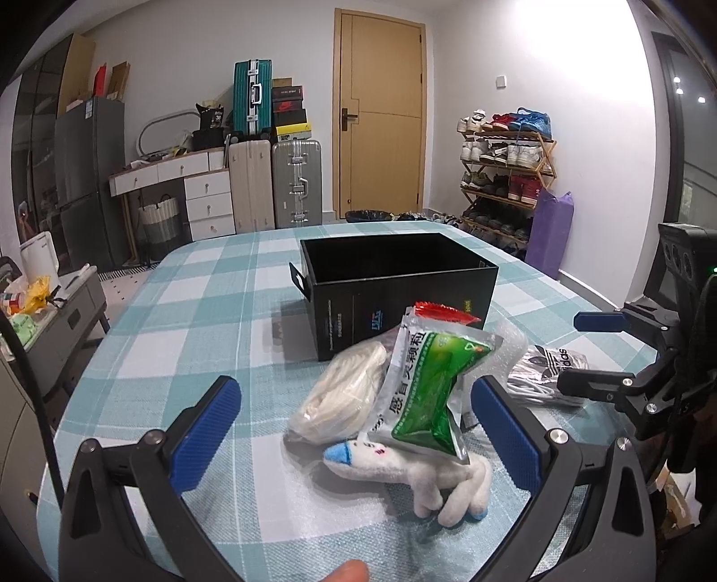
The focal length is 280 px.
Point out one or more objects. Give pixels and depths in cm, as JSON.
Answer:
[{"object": "glossy foil sachet", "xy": [429, 394], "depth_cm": 13.1}, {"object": "fuzzy plush toy", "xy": [416, 470], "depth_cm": 11.7}]

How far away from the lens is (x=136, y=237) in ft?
5.400

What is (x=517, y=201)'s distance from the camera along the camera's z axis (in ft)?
4.392

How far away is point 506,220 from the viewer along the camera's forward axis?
153.7 centimetres

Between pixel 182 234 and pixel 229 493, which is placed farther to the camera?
pixel 182 234

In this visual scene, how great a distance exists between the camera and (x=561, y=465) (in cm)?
4.7

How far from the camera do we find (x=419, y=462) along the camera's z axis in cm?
12.1

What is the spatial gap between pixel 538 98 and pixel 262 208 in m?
2.045

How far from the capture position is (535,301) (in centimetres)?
33.5

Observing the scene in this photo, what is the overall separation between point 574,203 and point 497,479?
1.669 metres

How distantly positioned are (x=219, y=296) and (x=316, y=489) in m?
0.281

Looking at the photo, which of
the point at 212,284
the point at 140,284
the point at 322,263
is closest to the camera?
the point at 322,263

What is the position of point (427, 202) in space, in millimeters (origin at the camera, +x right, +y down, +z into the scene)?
(737, -1000, 2712)

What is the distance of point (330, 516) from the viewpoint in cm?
11.6

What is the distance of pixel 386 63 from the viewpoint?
1.863m

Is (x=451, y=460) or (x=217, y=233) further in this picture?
(x=217, y=233)

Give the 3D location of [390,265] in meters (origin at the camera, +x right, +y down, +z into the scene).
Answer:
(0.042, -0.040, 0.338)

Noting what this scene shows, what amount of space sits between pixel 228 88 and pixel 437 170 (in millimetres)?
2064
